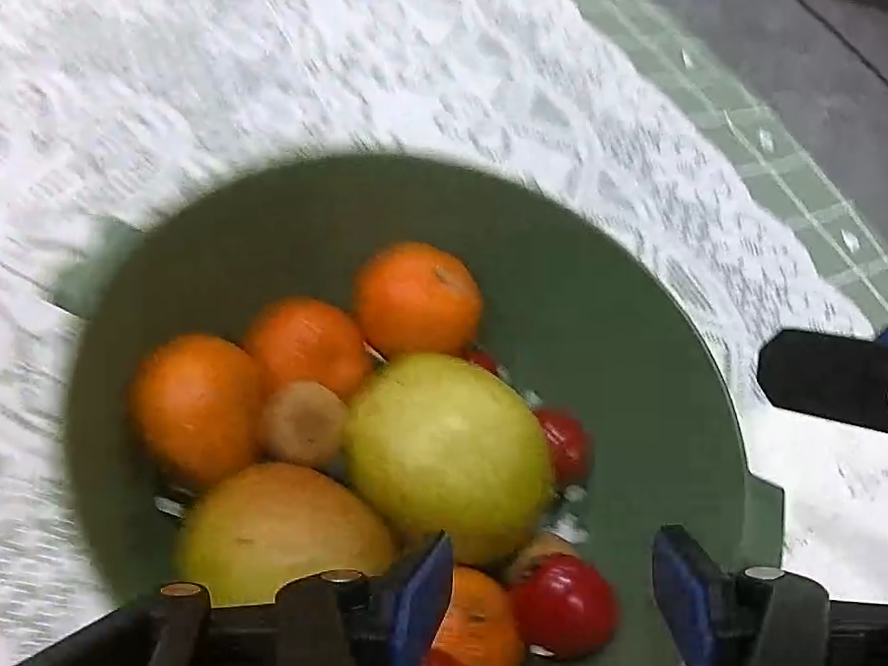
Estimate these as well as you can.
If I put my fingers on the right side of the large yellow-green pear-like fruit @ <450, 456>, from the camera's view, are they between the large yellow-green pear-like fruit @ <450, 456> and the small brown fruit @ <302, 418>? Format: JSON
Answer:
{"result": "no"}
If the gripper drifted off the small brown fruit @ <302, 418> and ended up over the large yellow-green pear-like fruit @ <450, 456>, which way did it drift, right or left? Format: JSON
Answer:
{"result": "right"}
